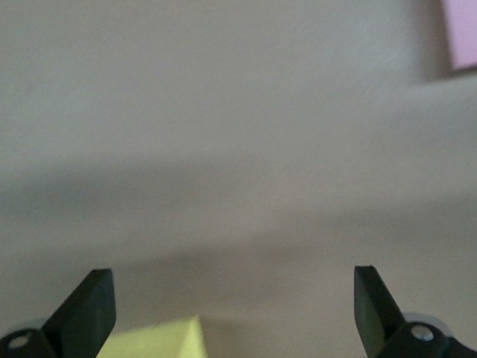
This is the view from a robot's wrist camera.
Operator: How far in front of the end effector tip, along its axis, is the yellow-green block at column 167, row 349, in mm? Answer in JSON.
Robot: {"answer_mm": 63}
Operator: Left or right of the gripper: the yellow-green block at column 167, row 349? Answer in JSON.
Robot: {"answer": "left"}
Operator: In the picture from the camera on the wrist, what's the up/down difference between the yellow-green block at column 167, row 349 and the gripper's direction line, in mm? Answer in JSON. Use signs: + is down.
Robot: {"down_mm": 79}
